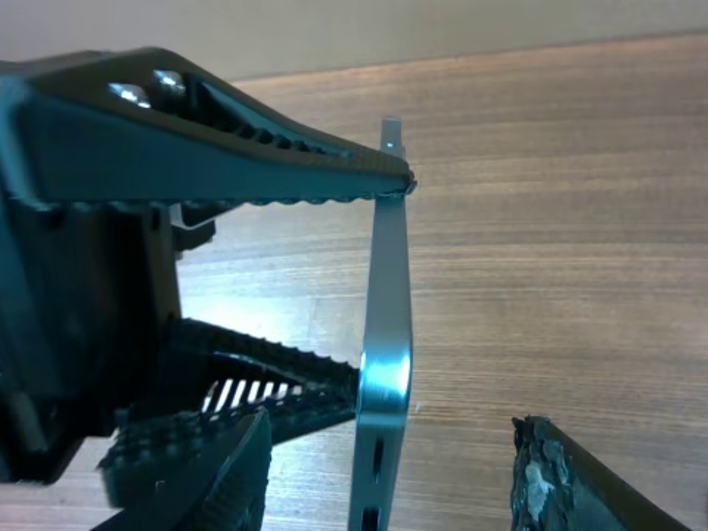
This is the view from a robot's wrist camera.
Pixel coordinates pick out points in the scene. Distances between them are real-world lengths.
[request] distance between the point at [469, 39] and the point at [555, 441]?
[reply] Around 513 millimeters
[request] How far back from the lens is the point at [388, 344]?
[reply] Around 93 millimeters
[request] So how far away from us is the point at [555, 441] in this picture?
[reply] Around 75 millimeters
